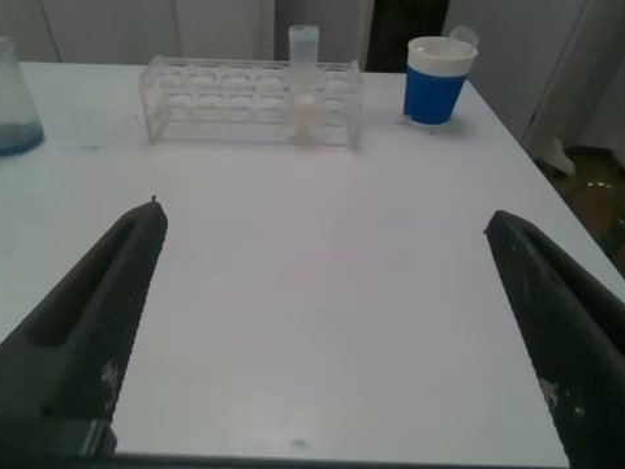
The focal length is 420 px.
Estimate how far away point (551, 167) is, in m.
1.74
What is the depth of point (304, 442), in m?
0.24
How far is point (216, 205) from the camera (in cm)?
39.8
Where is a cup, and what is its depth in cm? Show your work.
Location: (440, 56)
Endpoints: (437, 122), (443, 36)
Size in the image = sqrt((443 - 437)**2 + (122 - 36)**2) = 86 px
Real size ~ 10.2 cm
Distance from the camera = focal length * real size / size in the image = 420 * 10.2 / 86 = 49.8 cm
